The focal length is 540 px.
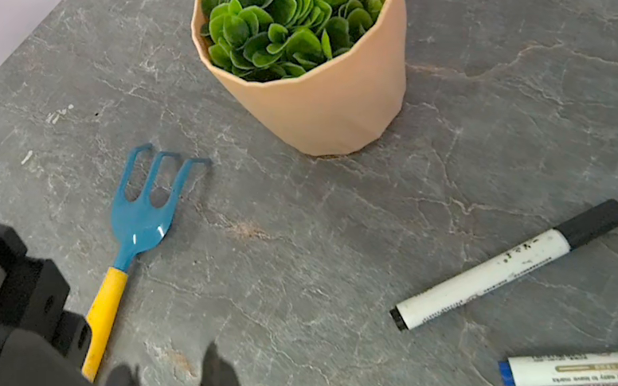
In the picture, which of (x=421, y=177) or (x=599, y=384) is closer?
(x=599, y=384)

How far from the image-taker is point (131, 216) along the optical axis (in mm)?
434

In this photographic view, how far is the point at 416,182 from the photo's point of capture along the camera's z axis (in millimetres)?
402

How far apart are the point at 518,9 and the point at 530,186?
0.131 meters

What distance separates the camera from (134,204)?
1.435 ft

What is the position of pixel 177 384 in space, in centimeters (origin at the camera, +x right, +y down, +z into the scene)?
(-9.4, 12.4, 39.2)

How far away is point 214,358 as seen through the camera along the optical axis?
4.13 inches

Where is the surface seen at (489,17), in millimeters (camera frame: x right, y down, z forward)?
(130, -126, 434)

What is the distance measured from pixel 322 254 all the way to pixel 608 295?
0.154 m

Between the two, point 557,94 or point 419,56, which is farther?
point 419,56

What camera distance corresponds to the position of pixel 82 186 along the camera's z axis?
485mm

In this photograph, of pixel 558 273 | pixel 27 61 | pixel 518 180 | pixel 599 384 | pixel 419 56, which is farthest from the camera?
pixel 27 61

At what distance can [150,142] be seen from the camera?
18.96 inches

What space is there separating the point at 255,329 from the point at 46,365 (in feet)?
0.878

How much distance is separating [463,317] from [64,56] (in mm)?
468

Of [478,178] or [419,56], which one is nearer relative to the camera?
[478,178]

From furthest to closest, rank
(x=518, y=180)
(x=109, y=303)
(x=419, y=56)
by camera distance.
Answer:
(x=419, y=56)
(x=109, y=303)
(x=518, y=180)

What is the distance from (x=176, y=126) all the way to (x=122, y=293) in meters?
0.147

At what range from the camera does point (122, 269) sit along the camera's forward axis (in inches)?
16.58

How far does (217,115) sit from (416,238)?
0.190 metres

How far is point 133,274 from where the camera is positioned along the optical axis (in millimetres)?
435

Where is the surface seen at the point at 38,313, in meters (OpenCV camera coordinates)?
(-0.083, 0.036, 0.159)

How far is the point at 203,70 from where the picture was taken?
49.7 cm
